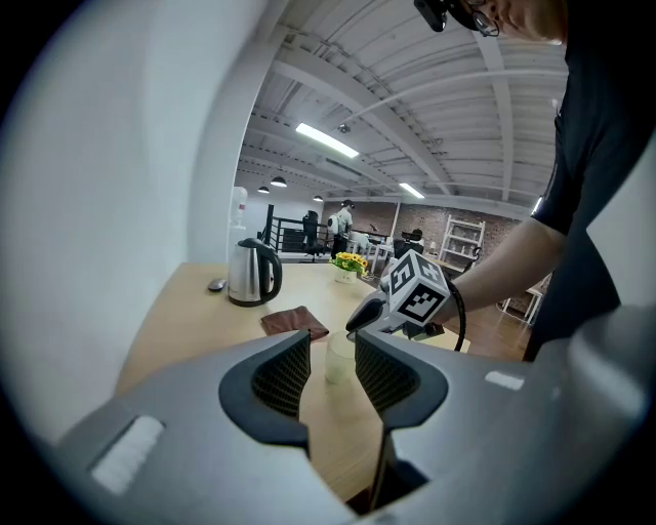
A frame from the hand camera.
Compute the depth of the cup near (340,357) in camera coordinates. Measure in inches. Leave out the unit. 10
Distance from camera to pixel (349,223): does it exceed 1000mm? Yes.
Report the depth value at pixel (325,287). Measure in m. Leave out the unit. 0.77
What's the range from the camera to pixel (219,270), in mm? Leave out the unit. 693
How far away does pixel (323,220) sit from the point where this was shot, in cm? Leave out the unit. 583
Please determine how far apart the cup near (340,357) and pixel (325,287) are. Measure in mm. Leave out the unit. 521
